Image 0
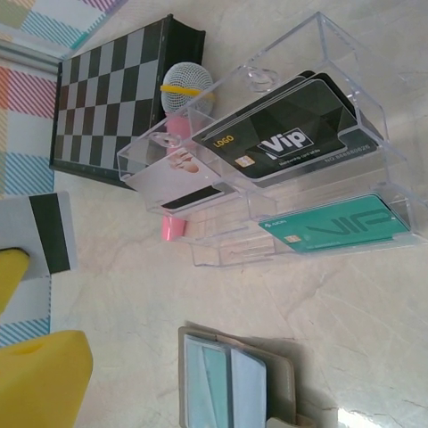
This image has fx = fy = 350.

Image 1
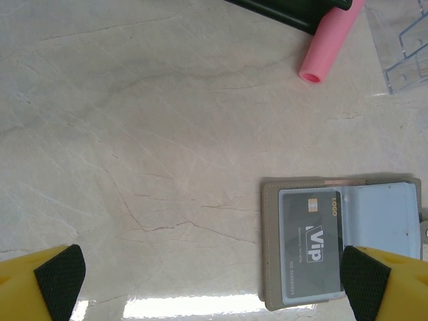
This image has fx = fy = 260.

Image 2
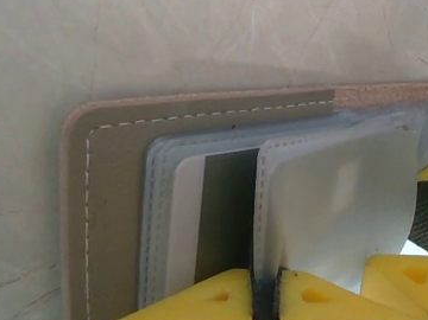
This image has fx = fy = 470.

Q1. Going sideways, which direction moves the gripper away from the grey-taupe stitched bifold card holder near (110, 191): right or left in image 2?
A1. Right

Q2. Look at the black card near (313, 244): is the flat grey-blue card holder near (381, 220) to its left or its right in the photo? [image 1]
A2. Right

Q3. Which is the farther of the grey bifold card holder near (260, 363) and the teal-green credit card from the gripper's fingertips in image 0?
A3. The grey bifold card holder

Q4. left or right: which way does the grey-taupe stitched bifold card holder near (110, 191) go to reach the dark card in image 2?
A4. Right

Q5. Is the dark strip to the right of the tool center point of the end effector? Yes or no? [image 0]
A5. No

